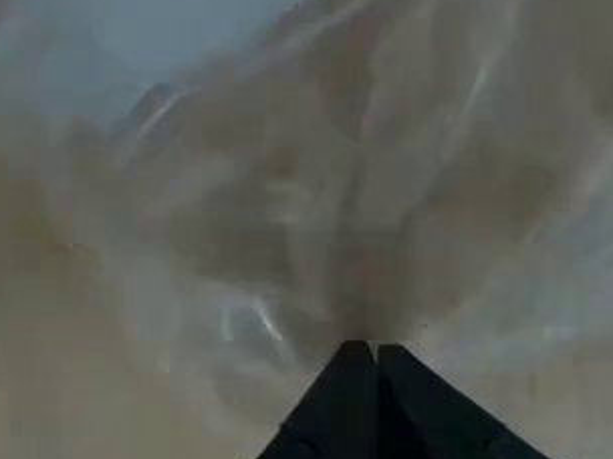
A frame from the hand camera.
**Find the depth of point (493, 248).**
In camera coordinates, point (493, 248) has a depth of 11.0 centimeters.

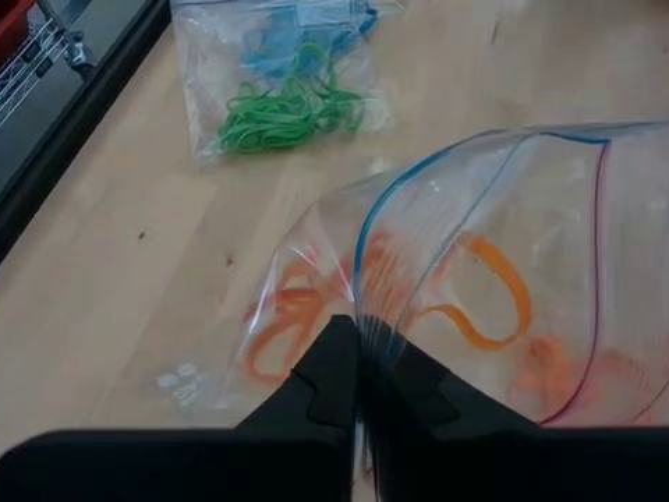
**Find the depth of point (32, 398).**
In camera coordinates, point (32, 398) has a depth of 28.0 centimeters.

